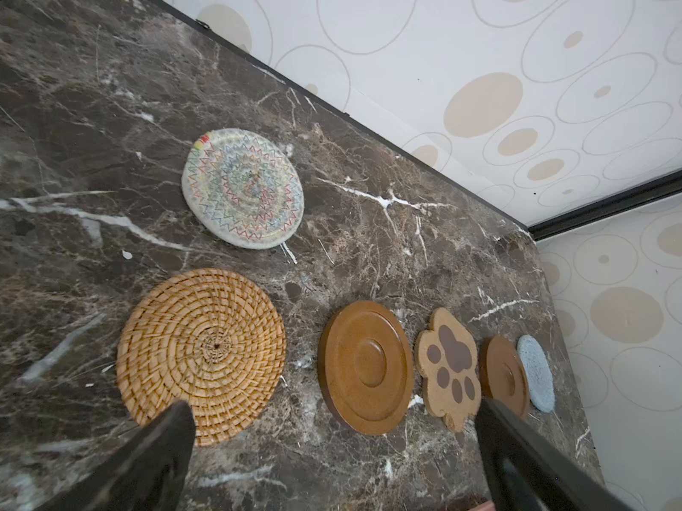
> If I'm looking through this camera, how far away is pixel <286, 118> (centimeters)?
I'd estimate 30.8 cm.
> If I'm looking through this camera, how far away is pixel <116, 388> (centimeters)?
I'd estimate 16.1 cm.
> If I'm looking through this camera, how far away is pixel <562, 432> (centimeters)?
I'd estimate 47.5 cm.
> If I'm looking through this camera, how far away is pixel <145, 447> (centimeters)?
I'd estimate 7.2 cm.
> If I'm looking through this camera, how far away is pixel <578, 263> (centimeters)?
I'd estimate 66.4 cm.
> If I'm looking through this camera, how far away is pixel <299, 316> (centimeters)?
I'd estimate 24.7 cm.
